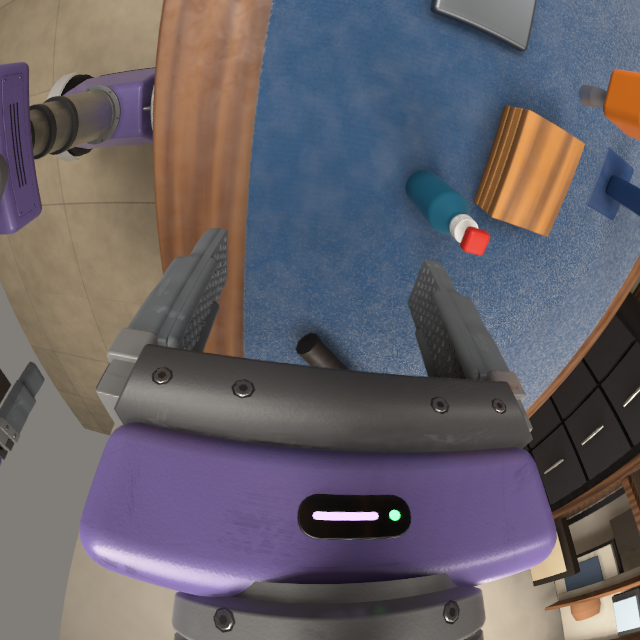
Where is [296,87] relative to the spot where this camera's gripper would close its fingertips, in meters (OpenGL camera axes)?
(-0.035, 0.299, -0.204)

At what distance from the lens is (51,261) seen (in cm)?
135.5

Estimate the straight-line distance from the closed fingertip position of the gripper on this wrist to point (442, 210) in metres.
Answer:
0.267

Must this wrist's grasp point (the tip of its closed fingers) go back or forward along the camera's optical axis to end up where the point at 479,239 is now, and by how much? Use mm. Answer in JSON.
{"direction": "forward", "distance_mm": 143}

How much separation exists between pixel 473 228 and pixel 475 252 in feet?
0.088

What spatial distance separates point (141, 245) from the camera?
1348mm

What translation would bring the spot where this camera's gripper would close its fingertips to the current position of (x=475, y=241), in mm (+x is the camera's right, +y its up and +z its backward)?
(162, 57, -145)

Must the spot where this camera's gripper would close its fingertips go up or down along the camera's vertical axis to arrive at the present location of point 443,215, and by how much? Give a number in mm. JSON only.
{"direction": "up", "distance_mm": 101}

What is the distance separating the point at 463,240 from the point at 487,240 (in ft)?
0.088

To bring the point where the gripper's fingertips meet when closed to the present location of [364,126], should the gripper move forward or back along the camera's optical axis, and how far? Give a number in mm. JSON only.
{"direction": "forward", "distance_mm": 243}

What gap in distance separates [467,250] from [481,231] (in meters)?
0.026

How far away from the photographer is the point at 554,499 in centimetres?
144.5

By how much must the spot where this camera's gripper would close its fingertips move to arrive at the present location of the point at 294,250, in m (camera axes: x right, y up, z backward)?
(-0.046, 0.093, -0.378)

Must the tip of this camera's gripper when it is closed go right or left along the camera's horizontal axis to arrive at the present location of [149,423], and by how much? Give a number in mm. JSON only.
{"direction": "left", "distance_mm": 35}

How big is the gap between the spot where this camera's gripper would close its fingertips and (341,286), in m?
0.431

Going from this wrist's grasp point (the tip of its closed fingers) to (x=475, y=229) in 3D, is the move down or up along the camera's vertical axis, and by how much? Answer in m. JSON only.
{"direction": "up", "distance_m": 0.069}

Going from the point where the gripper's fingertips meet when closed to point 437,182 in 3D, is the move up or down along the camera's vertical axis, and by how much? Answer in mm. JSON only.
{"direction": "up", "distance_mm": 162}

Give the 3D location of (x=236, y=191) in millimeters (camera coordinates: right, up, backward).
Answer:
(-137, 210, -473)

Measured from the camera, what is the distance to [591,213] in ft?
1.487

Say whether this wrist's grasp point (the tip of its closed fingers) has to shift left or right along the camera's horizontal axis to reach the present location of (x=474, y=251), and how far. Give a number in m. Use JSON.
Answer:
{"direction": "right", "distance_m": 0.164}
